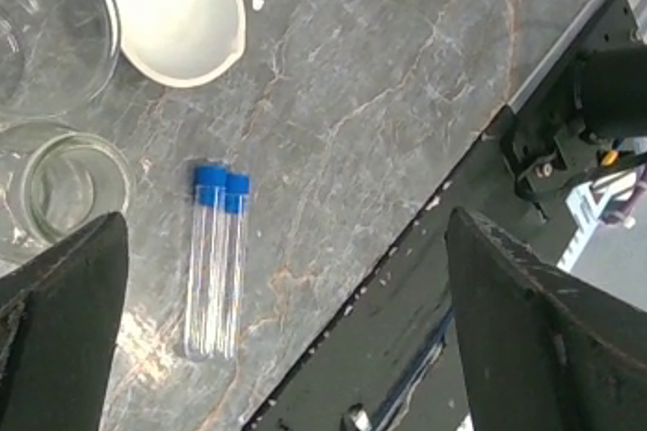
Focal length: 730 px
Q1. How much lateral travel brings the tool tip in line with the white dish at <177, 6>?
A1. left: 47 mm

Q2. Moving forward 90 mm along where it's aimed, does the hand stay short of the white dish at <177, 6>?
A2. yes

